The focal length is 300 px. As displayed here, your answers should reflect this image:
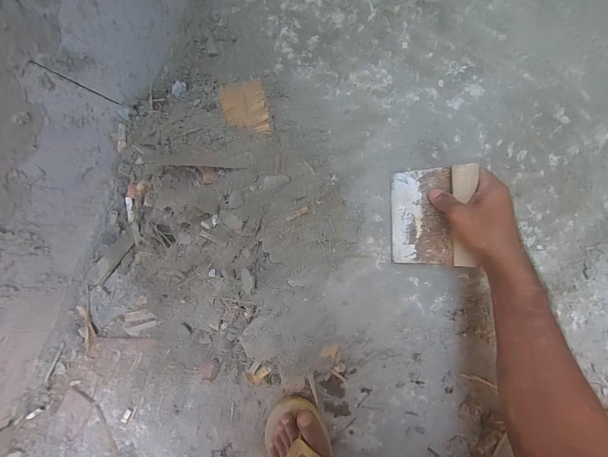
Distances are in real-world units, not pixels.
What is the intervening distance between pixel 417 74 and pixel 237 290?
15.75 inches

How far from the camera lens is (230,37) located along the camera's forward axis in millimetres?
460

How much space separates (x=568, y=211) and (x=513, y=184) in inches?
3.05

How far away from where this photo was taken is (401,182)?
42.4cm

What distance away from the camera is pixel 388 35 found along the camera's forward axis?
42.8cm

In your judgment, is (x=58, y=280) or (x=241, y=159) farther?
(x=58, y=280)

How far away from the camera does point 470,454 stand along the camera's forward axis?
42.5 centimetres

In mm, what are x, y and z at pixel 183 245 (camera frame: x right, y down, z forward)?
(-179, 25, 440)

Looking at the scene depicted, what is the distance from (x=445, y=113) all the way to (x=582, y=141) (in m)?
0.177

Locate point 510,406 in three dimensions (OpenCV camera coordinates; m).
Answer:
(0.208, 0.179, 0.300)

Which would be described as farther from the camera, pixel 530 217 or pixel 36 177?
pixel 530 217

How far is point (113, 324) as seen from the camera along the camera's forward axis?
1.640 ft

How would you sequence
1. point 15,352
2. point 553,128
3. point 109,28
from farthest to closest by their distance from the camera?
point 15,352 → point 553,128 → point 109,28

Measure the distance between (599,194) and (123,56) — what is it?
25.65 inches

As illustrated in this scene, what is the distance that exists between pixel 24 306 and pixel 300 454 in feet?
1.463

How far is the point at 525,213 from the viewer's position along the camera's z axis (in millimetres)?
408

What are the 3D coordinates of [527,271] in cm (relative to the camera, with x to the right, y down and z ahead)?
(22.7, 4.4, 30.2)

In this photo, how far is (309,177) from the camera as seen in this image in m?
0.420

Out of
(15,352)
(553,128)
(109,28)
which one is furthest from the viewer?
(15,352)

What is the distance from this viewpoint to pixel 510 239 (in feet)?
1.034

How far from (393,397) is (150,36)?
627 mm

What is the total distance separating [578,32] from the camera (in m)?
0.390

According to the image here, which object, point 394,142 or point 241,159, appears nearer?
point 241,159
